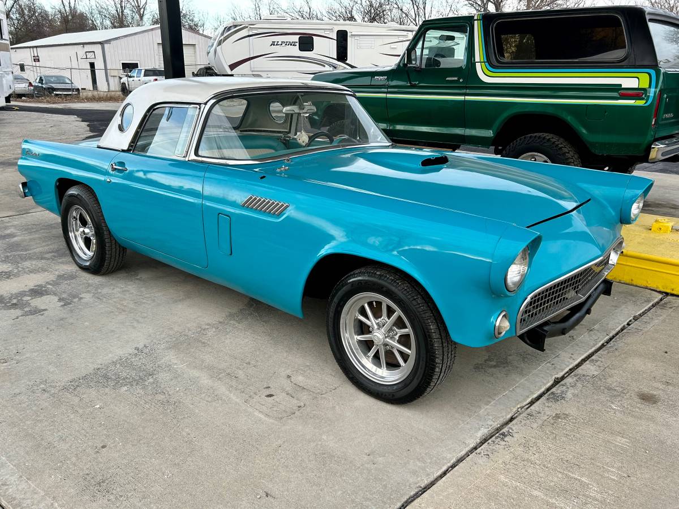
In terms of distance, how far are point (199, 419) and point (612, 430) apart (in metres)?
1.89

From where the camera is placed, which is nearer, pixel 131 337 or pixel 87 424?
pixel 87 424

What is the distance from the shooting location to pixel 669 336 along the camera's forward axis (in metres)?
3.46

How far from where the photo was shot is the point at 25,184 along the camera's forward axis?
192 inches

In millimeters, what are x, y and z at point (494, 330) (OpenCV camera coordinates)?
(644, 313, 2354)

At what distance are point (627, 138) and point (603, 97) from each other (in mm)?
468

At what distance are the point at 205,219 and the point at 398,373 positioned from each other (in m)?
1.43

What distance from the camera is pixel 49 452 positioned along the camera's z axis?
2420mm

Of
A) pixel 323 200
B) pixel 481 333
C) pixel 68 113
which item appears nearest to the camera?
pixel 481 333

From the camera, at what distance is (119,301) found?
4.02m

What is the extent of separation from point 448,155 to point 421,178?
86 centimetres

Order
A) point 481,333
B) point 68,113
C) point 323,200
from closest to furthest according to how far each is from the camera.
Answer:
1. point 481,333
2. point 323,200
3. point 68,113

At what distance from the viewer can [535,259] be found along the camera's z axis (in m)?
2.52

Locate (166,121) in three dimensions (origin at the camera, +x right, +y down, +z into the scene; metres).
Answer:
(-1.18, -0.90, 3.86)

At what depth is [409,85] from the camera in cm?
702

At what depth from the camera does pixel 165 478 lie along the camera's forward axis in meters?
2.27

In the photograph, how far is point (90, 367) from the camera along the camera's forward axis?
3111mm

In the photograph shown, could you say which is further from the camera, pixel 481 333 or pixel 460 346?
pixel 460 346

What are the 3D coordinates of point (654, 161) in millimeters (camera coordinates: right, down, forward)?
(3046, -900, 5492)

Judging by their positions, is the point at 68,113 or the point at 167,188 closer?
the point at 167,188

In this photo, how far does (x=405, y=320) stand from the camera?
261 centimetres

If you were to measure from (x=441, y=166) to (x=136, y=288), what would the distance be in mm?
2440

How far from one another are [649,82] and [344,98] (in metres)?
3.13
